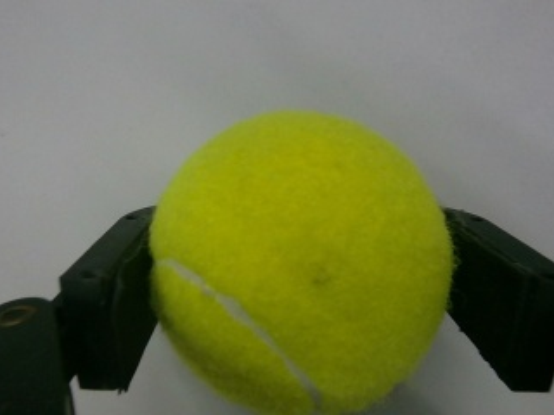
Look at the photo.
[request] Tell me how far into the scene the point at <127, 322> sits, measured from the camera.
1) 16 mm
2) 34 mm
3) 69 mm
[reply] 3
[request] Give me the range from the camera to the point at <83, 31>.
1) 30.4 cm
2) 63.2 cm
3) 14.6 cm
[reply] 3
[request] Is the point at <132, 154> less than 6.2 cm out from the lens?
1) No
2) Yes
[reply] 1
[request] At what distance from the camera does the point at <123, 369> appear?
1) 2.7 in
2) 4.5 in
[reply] 1
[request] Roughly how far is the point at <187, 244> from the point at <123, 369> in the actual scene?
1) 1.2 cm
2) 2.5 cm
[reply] 2
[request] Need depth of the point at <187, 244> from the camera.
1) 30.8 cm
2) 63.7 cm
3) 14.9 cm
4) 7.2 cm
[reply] 4
